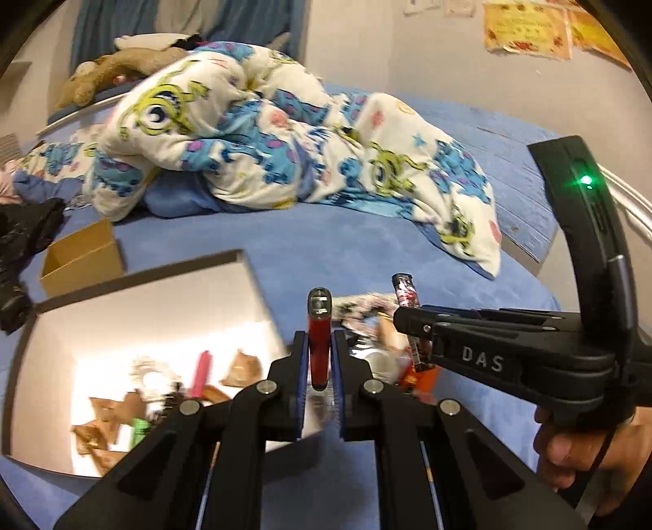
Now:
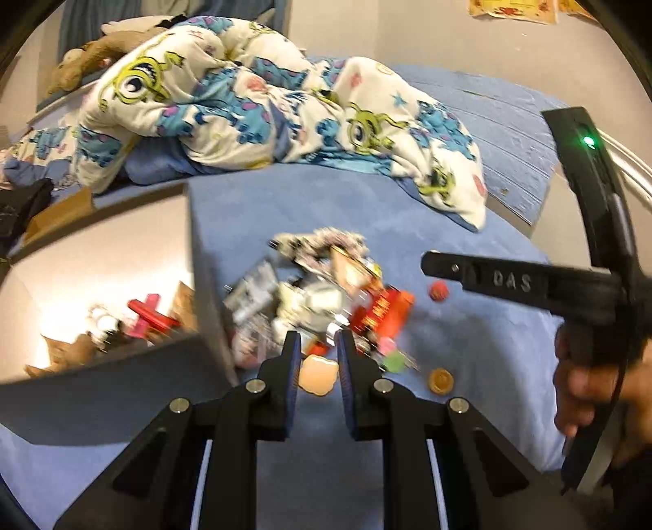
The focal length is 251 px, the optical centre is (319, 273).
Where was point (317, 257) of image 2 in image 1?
[362, 320]
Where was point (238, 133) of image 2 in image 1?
[265, 173]
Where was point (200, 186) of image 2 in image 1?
[227, 228]
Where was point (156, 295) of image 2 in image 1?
[207, 353]
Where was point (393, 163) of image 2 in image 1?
[415, 207]
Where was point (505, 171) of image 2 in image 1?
[516, 210]
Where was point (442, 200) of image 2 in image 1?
[462, 250]
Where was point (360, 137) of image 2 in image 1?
[380, 177]
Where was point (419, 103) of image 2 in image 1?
[436, 142]
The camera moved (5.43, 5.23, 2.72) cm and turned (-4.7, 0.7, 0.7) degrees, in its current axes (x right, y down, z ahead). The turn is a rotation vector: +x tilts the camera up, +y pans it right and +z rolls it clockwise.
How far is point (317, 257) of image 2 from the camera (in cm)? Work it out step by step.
Match in image 1: (362, 320)
Lens distortion: small
Corrected for the turn = (362, 320) rotated by (4.7, -0.7, -0.7) degrees = (359, 298)
Disparity in x = 359 − 317 = 42 px
Pixels from centre = 359 − 319 = 40 px
Depth = (focal length × move right − pixels from centre × move ahead) / disparity = (251 × 5.43 − 40 × 2.72) / 42 = (1362.93 − 108.8) / 42 = 1254.13 / 42 = 29.9 cm
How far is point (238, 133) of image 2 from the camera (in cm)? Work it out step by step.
Match in image 1: (265, 173)
Lens distortion: too large to triangulate
Estimated depth ≈ 53.6 cm
